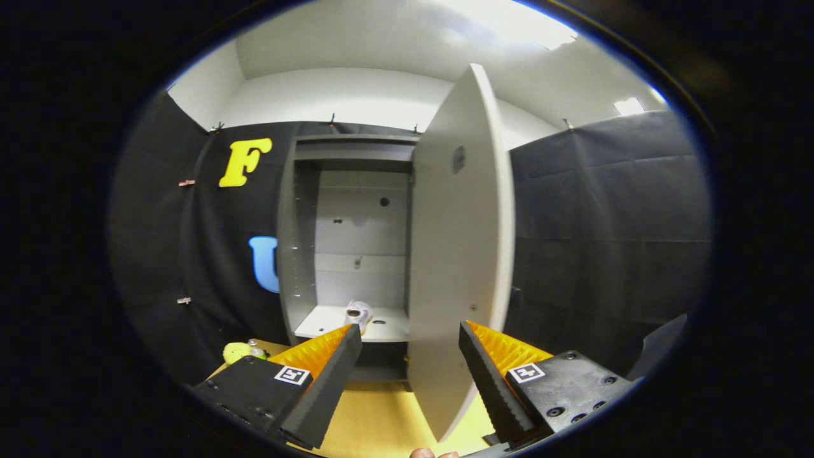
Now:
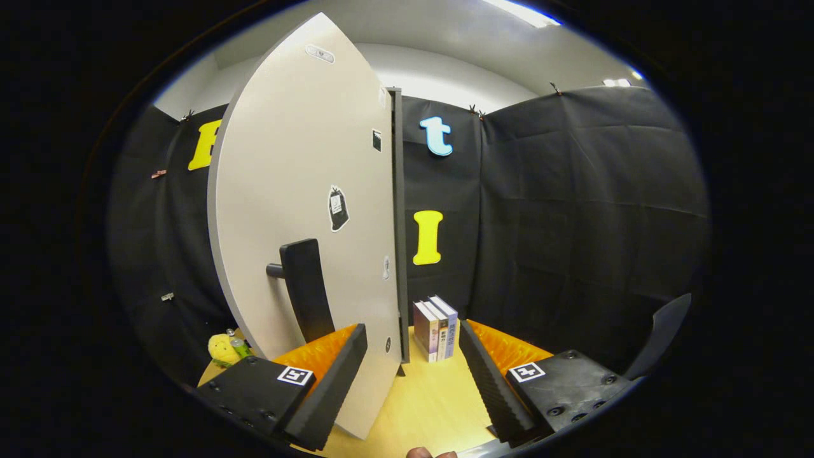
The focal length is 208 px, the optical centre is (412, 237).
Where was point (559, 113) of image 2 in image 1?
[571, 152]
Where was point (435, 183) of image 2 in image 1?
hidden
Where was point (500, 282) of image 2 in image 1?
[509, 314]
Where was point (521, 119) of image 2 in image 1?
[534, 159]
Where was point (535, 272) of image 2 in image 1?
[541, 306]
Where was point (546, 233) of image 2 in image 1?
[553, 270]
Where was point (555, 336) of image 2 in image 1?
hidden
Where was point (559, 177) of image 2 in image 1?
[567, 217]
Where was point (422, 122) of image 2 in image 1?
hidden
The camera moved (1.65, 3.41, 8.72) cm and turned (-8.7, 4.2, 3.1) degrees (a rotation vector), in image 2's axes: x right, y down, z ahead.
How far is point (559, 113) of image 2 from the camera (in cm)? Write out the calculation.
In image 1: (571, 152)
Lens distortion: too large to triangulate
Estimated depth: about 57.8 cm
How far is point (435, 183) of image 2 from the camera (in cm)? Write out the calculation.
In image 1: hidden, so can't triangulate
Estimated depth: about 100.0 cm
